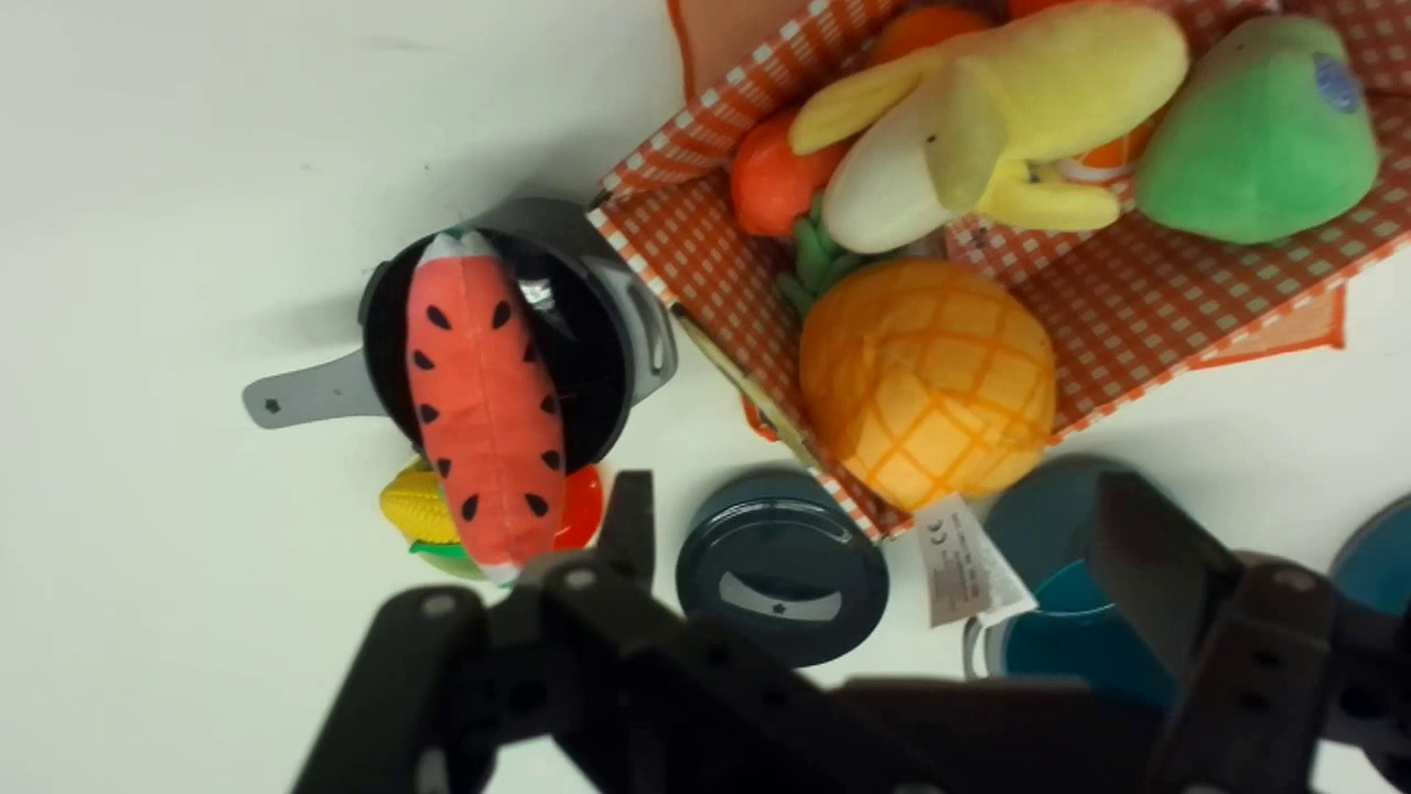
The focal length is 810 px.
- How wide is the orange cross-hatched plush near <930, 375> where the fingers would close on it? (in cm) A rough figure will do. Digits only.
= 9
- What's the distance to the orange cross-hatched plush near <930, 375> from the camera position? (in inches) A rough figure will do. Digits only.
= 10
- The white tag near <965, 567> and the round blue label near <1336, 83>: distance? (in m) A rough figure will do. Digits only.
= 0.19
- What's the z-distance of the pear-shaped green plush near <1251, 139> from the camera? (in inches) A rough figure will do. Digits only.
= 10
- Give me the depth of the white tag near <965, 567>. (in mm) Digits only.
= 259
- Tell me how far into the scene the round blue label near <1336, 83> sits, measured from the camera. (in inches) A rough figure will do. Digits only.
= 10
